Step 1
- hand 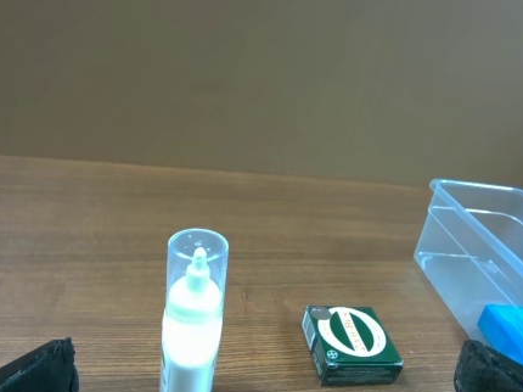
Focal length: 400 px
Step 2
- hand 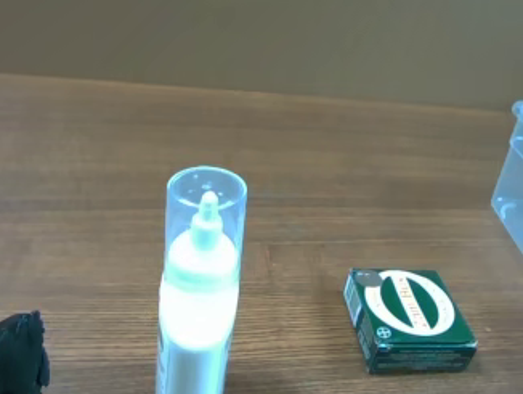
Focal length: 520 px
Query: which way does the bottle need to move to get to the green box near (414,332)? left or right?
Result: Right.
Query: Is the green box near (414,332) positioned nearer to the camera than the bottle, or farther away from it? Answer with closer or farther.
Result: Farther.
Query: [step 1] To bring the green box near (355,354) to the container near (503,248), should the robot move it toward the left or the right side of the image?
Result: Right.
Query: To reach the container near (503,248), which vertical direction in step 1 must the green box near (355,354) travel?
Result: Up.
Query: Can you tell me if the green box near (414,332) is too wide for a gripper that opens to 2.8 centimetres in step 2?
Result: Yes.
